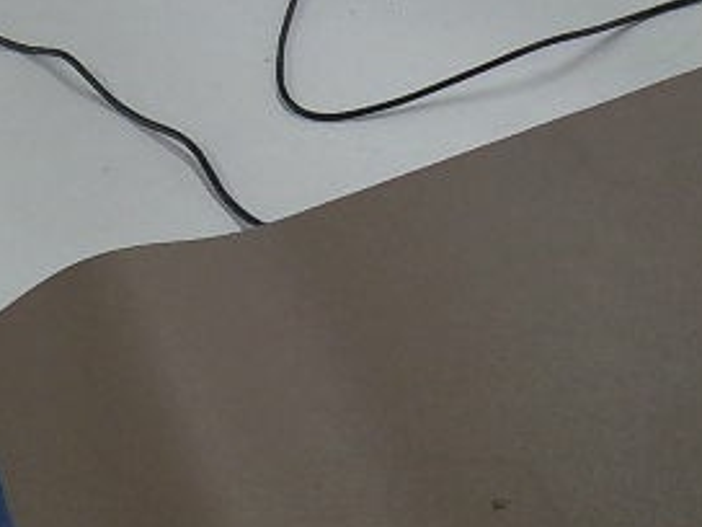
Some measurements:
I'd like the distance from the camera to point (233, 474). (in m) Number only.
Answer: 0.31
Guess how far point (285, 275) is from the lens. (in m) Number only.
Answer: 0.35
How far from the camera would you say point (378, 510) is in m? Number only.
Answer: 0.30
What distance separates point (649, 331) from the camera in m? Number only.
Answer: 0.33
